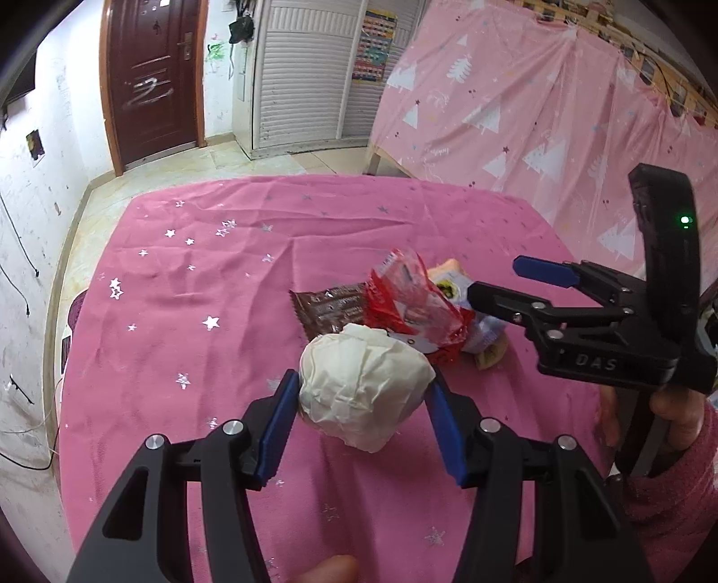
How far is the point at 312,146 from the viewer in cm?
197.6

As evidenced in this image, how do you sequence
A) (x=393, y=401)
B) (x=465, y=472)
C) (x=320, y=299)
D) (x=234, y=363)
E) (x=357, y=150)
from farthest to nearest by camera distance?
1. (x=357, y=150)
2. (x=320, y=299)
3. (x=234, y=363)
4. (x=393, y=401)
5. (x=465, y=472)

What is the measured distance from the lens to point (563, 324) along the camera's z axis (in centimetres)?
11.6

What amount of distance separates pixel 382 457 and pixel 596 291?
0.615ft

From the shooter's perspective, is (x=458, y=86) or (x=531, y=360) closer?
(x=531, y=360)

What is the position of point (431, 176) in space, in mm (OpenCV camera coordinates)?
(395, -729, 1405)

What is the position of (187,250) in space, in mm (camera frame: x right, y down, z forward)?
(-142, -45, 190)

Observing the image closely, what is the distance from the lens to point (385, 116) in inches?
57.65

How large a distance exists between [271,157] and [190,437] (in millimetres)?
2212

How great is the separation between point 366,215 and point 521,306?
0.572 feet

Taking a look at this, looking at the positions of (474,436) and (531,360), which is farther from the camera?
(531,360)

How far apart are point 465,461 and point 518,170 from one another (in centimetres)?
139.9

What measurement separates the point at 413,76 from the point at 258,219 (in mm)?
1648

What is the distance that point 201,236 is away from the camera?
202 millimetres

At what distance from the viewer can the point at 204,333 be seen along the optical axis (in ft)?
0.500

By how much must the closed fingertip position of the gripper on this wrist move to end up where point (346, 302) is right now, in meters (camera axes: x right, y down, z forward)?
(-0.009, -0.036, 0.040)

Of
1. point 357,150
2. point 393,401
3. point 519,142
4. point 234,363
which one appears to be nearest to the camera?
point 393,401

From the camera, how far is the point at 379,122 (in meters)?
1.518

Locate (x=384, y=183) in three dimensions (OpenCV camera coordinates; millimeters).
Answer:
(28, -146, 307)

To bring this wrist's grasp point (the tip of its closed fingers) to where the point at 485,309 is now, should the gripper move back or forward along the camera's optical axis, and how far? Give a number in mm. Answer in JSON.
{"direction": "forward", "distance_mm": 22}

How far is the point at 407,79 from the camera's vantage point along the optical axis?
122.4 cm

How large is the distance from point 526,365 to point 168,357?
0.828ft

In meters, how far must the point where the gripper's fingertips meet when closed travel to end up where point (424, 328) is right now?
0.041

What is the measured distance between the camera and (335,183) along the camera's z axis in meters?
0.286

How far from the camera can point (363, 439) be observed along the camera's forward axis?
0.310ft

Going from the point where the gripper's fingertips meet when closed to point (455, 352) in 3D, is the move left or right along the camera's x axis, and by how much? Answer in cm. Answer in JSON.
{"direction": "right", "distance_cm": 5.6}

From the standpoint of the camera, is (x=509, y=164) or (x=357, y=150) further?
(x=357, y=150)
